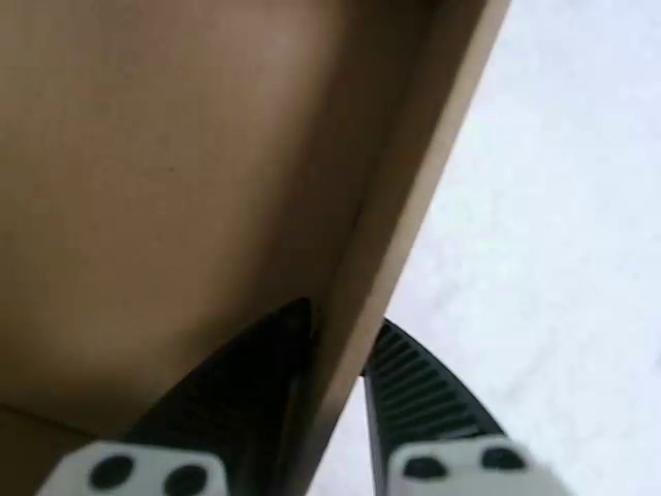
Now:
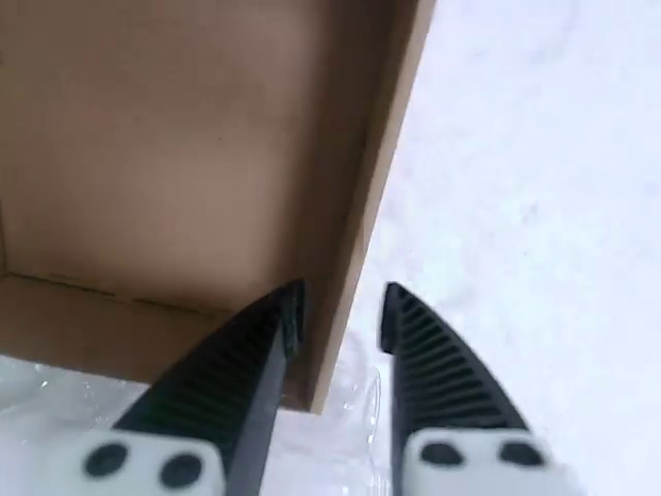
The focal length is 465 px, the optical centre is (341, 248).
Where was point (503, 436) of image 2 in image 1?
on the gripper
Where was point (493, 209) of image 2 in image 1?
out of view
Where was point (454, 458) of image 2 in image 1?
on the gripper
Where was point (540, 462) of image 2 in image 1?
on the gripper
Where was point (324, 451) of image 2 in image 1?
out of view
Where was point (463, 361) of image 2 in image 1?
on the gripper
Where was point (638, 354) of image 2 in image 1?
out of view
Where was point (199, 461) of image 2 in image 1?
on the gripper
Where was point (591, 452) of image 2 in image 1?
out of view
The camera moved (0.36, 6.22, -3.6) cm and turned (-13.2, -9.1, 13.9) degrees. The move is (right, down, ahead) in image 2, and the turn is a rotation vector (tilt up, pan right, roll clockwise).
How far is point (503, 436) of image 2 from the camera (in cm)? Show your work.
Same point in image 1: it moves with the camera, so can't triangulate
Depth by eye ≈ 8.0 cm
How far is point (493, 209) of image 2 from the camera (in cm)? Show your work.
Same point in image 1: out of view, so can't triangulate
Depth by eye ≈ 19.7 cm
